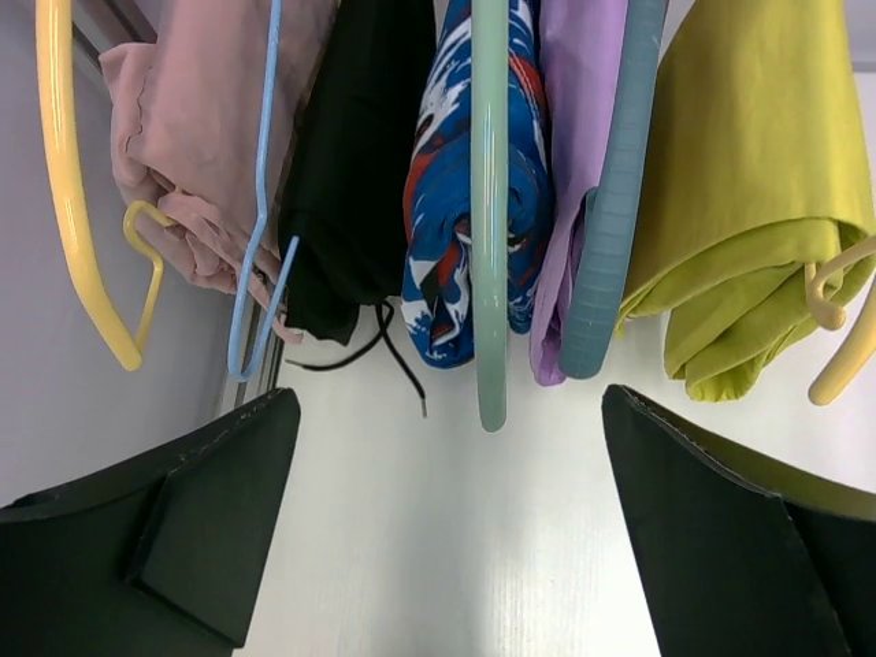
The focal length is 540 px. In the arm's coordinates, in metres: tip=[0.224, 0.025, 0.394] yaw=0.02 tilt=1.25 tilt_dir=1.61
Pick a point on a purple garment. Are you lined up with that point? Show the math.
Purple garment: at (582, 30)
Spot straight below the gripper: (469, 500)
Offset right in the image ≈ 0.061 m
Offset up in the image ≈ 0.191 m
Image right, in the arm's axes = (cos(yaw), sin(yaw)) = (cos(0.02), sin(0.02)) = (1.000, 0.020)
Image up, in the arm's axes = (-sin(yaw), cos(yaw)) = (-0.020, 1.000)
Move = offset right · image right + offset up · image up = 0.061 · (1.000, 0.020) + 0.191 · (-0.020, 1.000) = (0.057, 0.192) m
New position = tip + move = (0.224, 0.025) + (0.057, 0.192) = (0.281, 0.217) m
Distance to move = √(0.057² + 0.192²) = 0.200 m
Lined up (within 0.02 m)? 0.200 ≥ 0.02, so no
